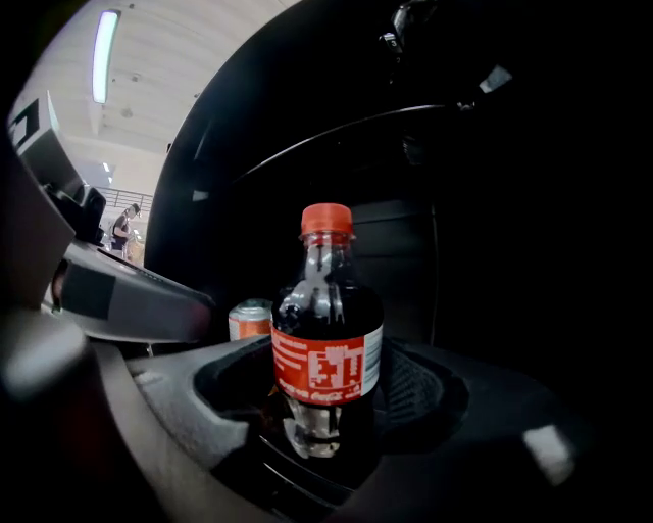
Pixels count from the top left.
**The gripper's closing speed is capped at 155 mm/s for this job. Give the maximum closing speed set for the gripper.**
155 mm/s

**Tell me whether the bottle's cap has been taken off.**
No, the cap is still on the bottle.

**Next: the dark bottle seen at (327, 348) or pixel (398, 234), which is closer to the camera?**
the dark bottle seen at (327, 348)

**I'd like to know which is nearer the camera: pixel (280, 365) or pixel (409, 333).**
pixel (280, 365)

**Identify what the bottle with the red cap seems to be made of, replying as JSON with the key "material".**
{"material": "plastic"}

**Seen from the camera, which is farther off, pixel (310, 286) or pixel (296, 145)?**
pixel (296, 145)

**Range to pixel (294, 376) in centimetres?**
5.7 cm

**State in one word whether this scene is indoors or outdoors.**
Indoors

